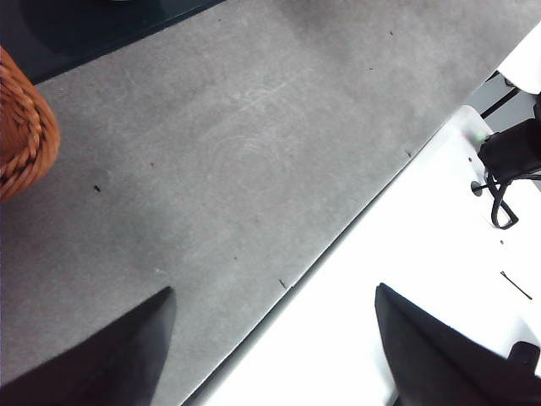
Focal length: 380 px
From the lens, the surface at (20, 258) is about 240 mm away.
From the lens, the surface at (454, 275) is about 407 mm away.
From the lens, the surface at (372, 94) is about 429 mm away.
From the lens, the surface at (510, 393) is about 67 mm away.
